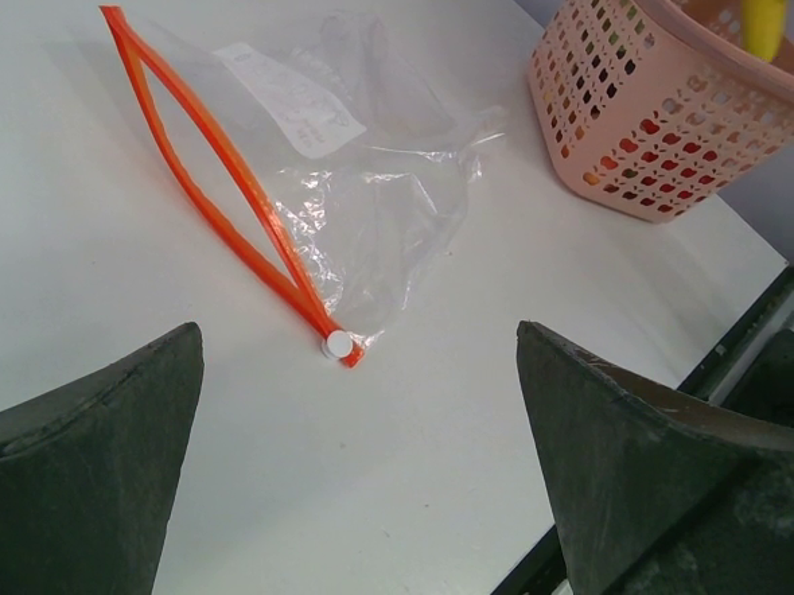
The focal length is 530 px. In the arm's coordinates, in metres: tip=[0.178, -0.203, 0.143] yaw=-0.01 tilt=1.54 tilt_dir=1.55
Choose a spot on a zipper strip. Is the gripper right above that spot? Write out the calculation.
Zipper strip: at (302, 295)
Where the gripper would land: (254, 476)
Offset right in the image ~ 0.012 m
Offset up in the image ~ 0.098 m
Image right, in the arm's axes = (cos(yaw), sin(yaw)) = (cos(-0.01), sin(-0.01)) = (1.000, -0.010)
Image up, in the arm's axes = (-sin(yaw), cos(yaw)) = (0.010, 1.000)
Move = offset right * image right + offset up * image up = 0.012 * (1.000, -0.010) + 0.098 * (0.010, 1.000) = (0.013, 0.098) m
Goal = tip + move = (0.178, -0.203) + (0.013, 0.098) = (0.191, -0.105) m
Length of the move = sqrt(0.013**2 + 0.098**2) = 0.099 m
Lined up (within 0.02 m)? 0.099 >= 0.02, so no
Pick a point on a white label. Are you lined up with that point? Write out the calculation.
White label: at (307, 111)
Where the gripper would land: (254, 476)
Offset right in the image ~ -0.007 m, after correcting for the viewing angle (in raw pixels, the point is right of the landing spot)
Offset up in the image ~ 0.196 m
Image right, in the arm's axes = (cos(yaw), sin(yaw)) = (cos(-0.01), sin(-0.01)) = (1.000, -0.010)
Image up, in the arm's axes = (-sin(yaw), cos(yaw)) = (0.010, 1.000)
Move = offset right * image right + offset up * image up = -0.007 * (1.000, -0.010) + 0.196 * (0.010, 1.000) = (-0.005, 0.196) m
Goal = tip + move = (0.178, -0.203) + (-0.005, 0.196) = (0.173, -0.007) m
Length of the move = sqrt((-0.005)**2 + 0.196**2) = 0.196 m
Lined up (within 0.02 m)? 0.196 >= 0.02, so no
